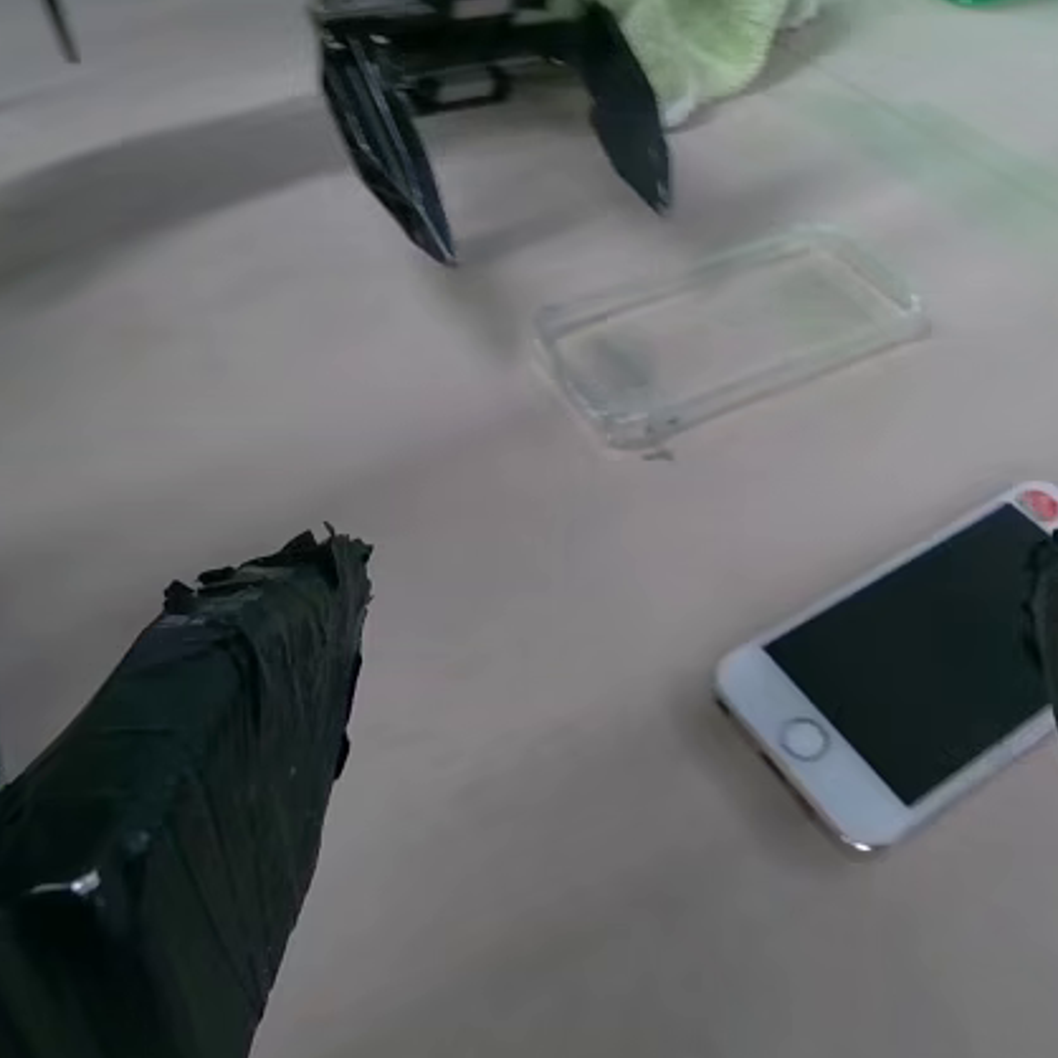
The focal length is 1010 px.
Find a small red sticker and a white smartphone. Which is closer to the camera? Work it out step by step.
Small red sticker: pixel (1044, 507), depth ≈ 25.6 cm
White smartphone: pixel (897, 692), depth ≈ 21.9 cm
Depths: 21.9 < 25.6
Answer: white smartphone
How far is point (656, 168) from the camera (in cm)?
33.2
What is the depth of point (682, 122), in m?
0.401
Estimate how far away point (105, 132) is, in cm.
40.1
